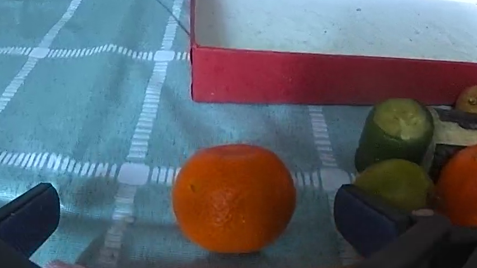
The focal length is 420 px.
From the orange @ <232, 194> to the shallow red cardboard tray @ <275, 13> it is 21.8 cm.
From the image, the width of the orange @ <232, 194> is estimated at 4.2 cm.
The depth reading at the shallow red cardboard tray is 32.0 cm.
